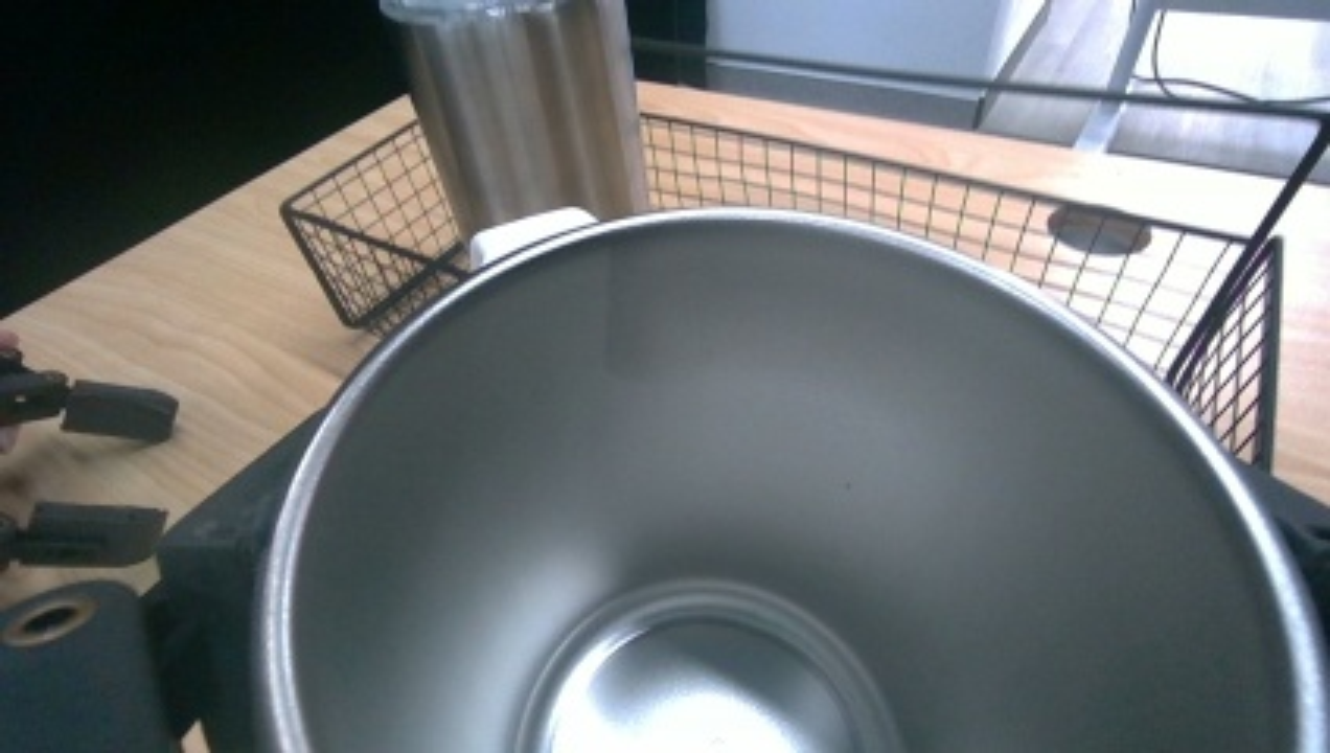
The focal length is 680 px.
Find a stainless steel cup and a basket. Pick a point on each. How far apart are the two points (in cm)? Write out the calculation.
Stainless steel cup: pixel (519, 64), depth ≈ 23.4 cm
Basket: pixel (1171, 283), depth ≈ 33.0 cm
Gap across the image ≈ 30.4 cm
Depth gap = 33.0 - 23.4 = 9.6 cm
Total distance = √(gap across the image² + depth gap²) = √(30.4² + 9.6²) = 31.9 cm
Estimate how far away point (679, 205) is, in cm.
42.7
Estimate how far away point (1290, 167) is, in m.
1.48
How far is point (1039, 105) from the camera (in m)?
1.77
